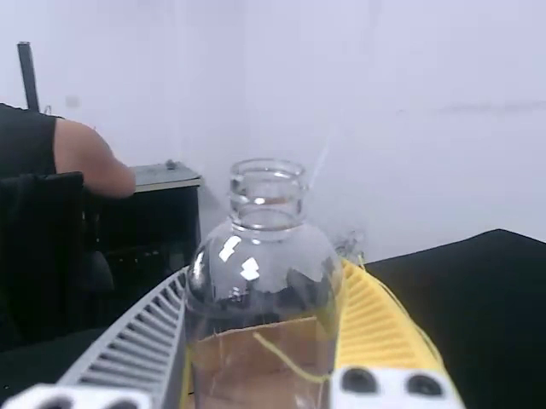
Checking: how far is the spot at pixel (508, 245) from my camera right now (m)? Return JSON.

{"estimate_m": 0.65}

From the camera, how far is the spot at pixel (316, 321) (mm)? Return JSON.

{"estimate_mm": 106}

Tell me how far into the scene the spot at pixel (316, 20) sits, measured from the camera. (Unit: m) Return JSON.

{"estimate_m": 1.19}

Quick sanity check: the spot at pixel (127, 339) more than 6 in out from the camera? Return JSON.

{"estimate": false}

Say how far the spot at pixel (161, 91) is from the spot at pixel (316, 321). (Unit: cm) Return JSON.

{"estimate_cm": 189}

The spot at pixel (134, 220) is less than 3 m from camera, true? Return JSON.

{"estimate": true}

